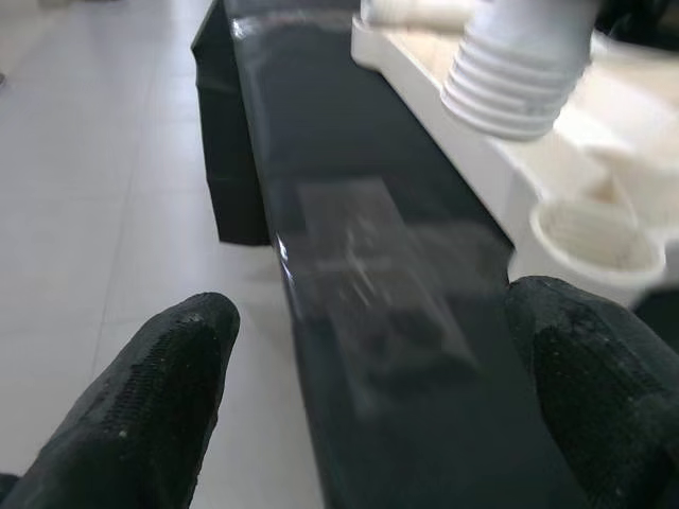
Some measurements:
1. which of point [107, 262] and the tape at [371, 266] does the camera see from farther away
Point [107, 262].
